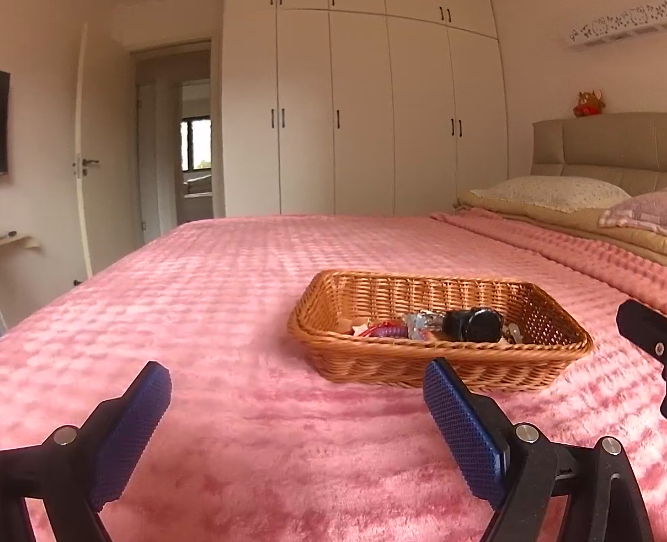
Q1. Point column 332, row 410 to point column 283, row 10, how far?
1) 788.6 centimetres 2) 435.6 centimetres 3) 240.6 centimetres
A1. 3

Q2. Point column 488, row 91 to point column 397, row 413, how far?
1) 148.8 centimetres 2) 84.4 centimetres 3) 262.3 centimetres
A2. 3

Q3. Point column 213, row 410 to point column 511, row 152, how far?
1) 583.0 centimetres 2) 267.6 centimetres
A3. 2

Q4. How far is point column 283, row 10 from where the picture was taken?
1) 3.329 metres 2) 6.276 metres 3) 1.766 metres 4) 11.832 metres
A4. 3

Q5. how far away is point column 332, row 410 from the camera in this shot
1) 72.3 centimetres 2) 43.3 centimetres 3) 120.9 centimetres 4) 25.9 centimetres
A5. 4

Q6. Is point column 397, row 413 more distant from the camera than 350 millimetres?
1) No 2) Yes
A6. 1

